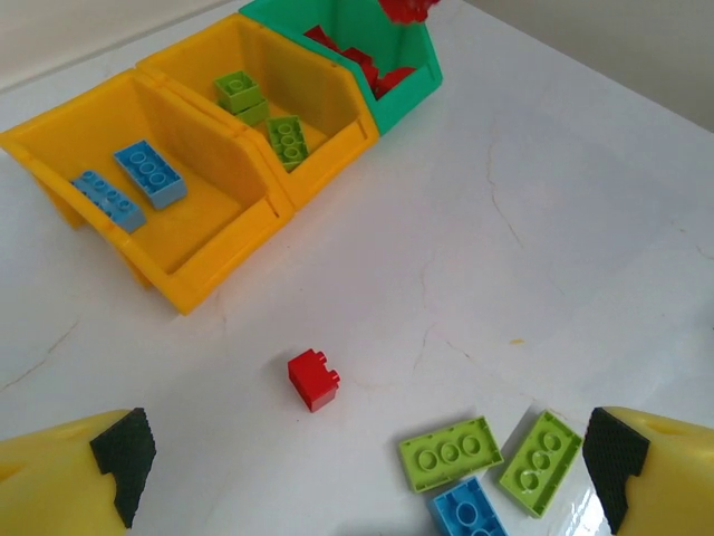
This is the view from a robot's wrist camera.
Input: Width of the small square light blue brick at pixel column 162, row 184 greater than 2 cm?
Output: yes
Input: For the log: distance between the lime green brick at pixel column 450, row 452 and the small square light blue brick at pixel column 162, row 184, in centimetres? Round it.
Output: 31 cm
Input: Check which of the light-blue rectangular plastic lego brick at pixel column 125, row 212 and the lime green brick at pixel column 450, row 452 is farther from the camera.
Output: the light-blue rectangular plastic lego brick
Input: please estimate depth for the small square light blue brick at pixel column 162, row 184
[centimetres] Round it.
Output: 37 cm
